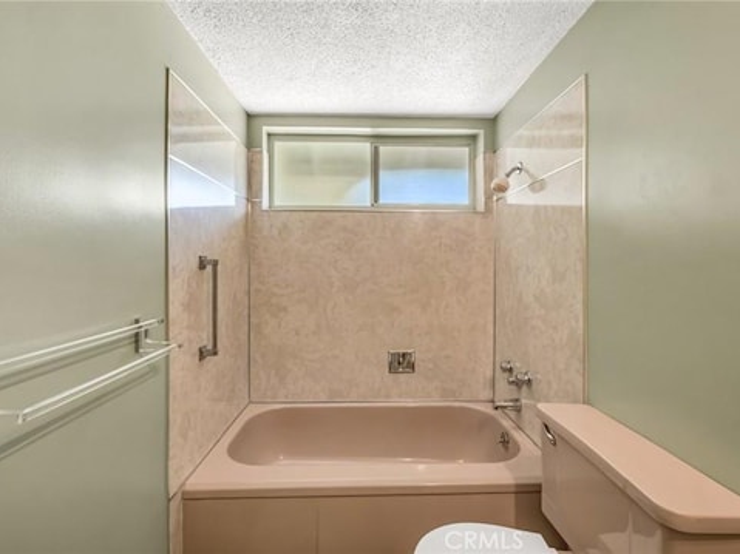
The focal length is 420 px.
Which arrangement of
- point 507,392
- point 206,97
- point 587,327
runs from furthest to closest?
point 507,392 > point 206,97 > point 587,327

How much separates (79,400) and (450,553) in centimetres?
116

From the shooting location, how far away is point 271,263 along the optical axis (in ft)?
8.66

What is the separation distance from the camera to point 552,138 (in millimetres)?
1808

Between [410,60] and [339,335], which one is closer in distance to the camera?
[410,60]

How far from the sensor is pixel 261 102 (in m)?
2.43

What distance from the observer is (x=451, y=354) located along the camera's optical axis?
8.81 ft

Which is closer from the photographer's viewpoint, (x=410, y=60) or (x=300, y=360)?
(x=410, y=60)

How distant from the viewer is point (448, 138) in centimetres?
282

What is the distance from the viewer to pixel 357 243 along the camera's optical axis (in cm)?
266

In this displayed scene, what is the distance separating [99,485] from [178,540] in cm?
66

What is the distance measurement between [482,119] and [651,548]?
2401 millimetres

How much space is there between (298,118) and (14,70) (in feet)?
6.29

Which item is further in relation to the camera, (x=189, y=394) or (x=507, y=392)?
(x=507, y=392)

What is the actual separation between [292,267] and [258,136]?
85 cm

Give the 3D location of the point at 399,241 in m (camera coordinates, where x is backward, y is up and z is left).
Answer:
(-2.67, 0.23, -0.19)

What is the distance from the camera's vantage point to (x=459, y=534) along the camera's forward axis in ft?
4.72

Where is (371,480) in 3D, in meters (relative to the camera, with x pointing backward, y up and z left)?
(-1.67, -0.82, -0.01)

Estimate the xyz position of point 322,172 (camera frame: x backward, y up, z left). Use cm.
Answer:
(-280, 71, 32)

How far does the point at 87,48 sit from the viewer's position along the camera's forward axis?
3.47ft

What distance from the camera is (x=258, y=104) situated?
2454mm

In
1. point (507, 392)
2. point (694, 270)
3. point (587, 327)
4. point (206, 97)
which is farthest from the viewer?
point (507, 392)

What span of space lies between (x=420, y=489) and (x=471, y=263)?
145 cm
